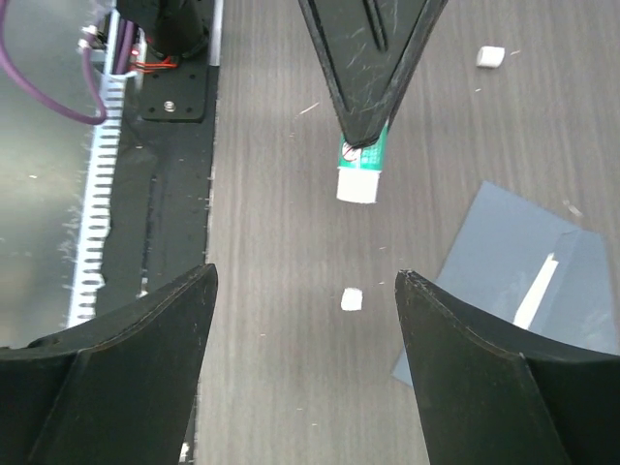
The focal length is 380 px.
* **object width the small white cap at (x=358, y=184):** 17 mm
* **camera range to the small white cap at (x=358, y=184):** 163 mm
